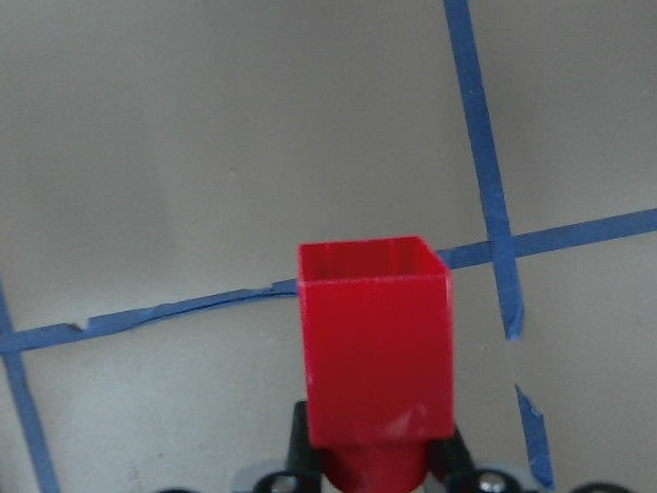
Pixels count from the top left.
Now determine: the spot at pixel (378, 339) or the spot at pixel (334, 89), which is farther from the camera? spot at pixel (334, 89)
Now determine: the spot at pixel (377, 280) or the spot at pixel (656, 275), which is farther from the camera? spot at pixel (656, 275)
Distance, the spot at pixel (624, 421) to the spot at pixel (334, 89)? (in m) 0.210
